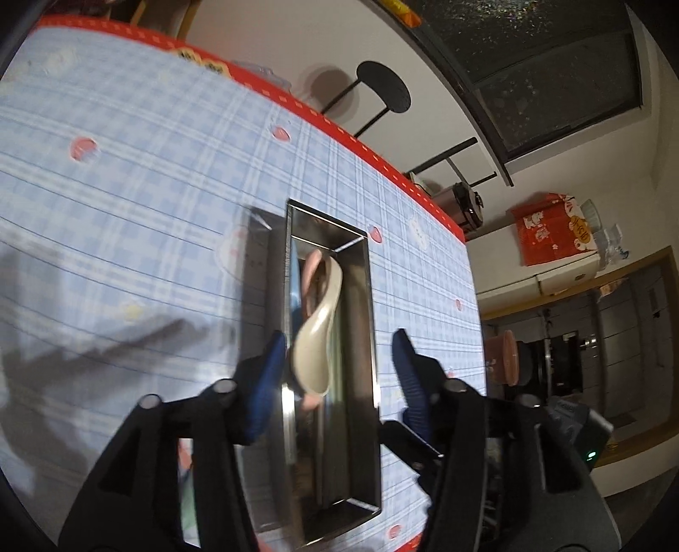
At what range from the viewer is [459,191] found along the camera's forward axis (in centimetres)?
119.0

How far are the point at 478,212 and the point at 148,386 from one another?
55.80 inches

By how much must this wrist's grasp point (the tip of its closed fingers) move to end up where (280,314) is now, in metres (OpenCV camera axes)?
(-0.041, -0.006, 0.045)

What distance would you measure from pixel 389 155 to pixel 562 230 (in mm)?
1268

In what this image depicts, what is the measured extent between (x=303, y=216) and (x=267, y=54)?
38.91 inches

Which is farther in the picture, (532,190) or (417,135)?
(532,190)

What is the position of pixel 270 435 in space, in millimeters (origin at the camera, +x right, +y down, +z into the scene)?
(-53, 123, 166)

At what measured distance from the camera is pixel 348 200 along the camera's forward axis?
328 millimetres

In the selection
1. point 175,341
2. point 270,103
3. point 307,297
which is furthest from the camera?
point 270,103

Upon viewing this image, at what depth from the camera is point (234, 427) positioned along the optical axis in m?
0.065

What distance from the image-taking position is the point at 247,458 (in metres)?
0.150

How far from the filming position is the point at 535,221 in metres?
1.417

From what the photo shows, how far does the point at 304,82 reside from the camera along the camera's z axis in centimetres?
88.0

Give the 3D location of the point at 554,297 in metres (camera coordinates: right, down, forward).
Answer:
(1.714, 0.197, 1.556)

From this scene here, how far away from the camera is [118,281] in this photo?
12.8 cm

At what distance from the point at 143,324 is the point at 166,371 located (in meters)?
0.035

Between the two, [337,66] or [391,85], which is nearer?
[391,85]

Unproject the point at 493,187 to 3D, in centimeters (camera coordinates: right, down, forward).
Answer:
(102.5, -56.9, 146.4)

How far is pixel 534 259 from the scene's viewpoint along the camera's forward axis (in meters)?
1.382

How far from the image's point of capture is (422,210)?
49.3cm

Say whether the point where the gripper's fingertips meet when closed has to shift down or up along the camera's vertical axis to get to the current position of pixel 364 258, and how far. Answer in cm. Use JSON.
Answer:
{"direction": "up", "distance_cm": 4.8}

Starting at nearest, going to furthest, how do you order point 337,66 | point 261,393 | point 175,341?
point 261,393, point 175,341, point 337,66

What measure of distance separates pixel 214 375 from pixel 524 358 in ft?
4.531

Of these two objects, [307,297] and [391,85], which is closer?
[307,297]

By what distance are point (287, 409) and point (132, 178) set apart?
20.6cm

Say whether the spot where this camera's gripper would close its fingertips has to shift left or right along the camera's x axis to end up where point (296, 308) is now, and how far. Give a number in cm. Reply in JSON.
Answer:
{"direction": "left", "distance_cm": 3.3}

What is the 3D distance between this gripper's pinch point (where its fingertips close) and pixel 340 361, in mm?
117
